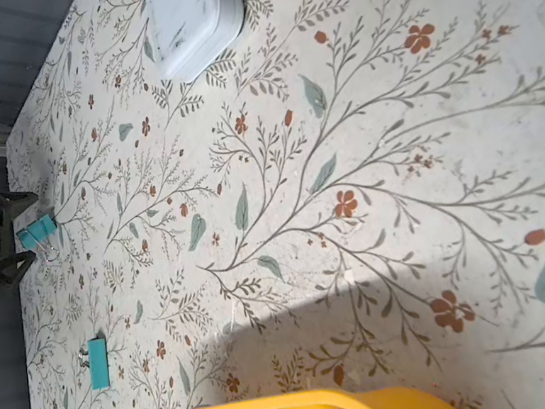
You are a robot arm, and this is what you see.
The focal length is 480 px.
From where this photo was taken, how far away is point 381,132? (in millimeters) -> 276 millimeters
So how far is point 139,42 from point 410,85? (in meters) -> 0.307 meters
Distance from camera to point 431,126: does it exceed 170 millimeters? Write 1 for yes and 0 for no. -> 1
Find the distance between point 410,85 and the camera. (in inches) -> 10.4 inches
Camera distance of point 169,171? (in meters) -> 0.431 meters
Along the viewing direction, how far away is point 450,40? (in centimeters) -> 24.8 centimeters
